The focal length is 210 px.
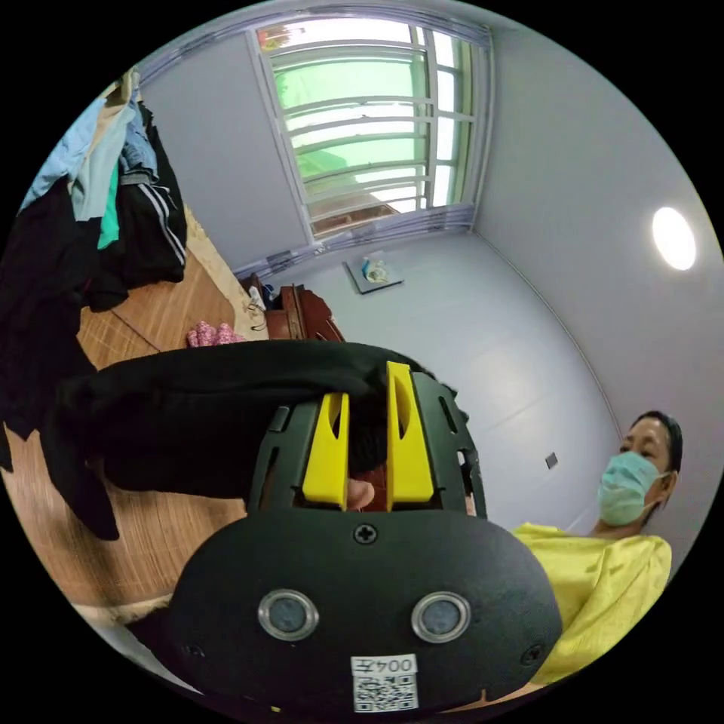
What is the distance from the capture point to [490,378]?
1.974 meters

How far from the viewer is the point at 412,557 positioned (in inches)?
1.59

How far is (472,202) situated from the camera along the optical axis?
2.581m
